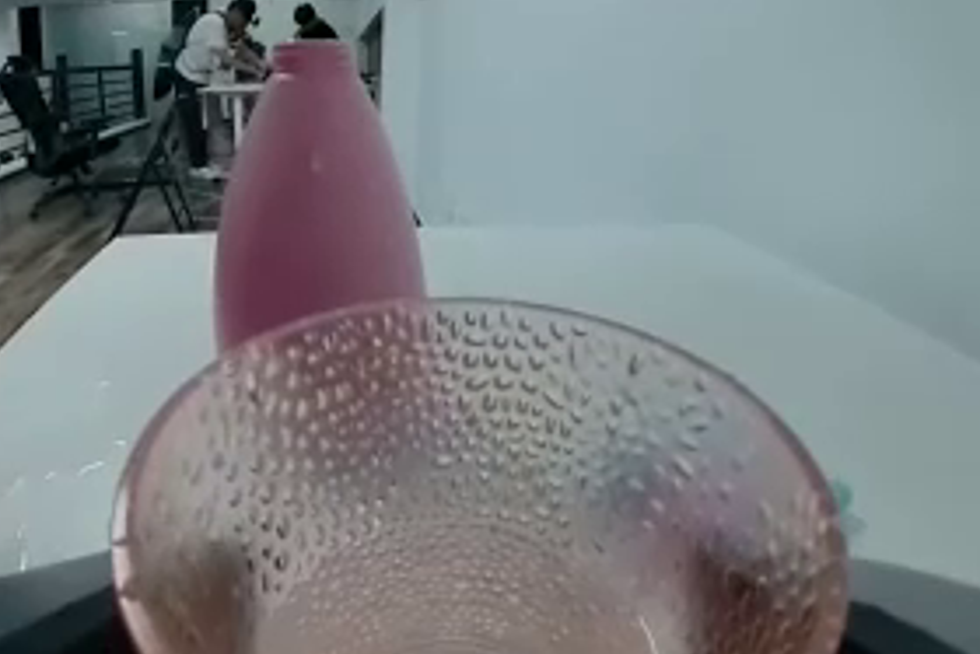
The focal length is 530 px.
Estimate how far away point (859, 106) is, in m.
0.414
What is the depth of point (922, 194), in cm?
35.9
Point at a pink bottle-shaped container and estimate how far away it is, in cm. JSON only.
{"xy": [316, 229], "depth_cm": 16.0}
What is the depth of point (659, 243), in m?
0.490
